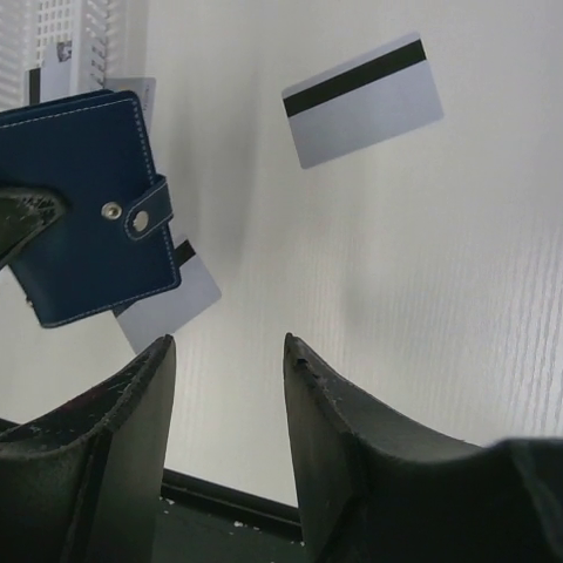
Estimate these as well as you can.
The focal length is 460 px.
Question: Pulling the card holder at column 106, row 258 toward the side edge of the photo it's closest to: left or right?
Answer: left

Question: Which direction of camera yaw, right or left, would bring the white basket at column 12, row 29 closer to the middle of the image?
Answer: left

